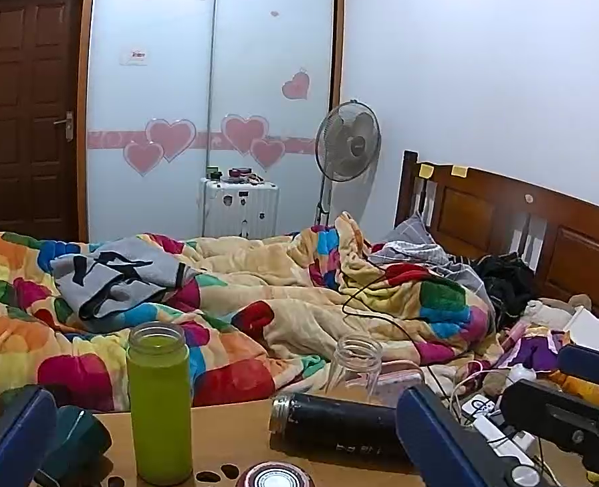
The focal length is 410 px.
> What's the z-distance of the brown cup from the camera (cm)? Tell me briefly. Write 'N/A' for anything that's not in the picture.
N/A
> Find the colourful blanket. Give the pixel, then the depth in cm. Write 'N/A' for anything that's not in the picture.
(227, 302), 98cm
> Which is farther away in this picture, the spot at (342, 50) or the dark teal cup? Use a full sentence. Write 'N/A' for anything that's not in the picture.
Of the spot at (342, 50) and the dark teal cup, the one sitting further away is the spot at (342, 50).
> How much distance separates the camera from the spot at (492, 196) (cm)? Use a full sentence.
The distance between the lens and the spot at (492, 196) is 150cm.
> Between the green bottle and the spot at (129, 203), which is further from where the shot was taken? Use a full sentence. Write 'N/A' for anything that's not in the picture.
Ranking the spot at (129, 203) and the green bottle by depth, the farther comes out as the spot at (129, 203).
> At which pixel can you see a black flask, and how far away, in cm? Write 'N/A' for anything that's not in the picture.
(337, 427), 46cm
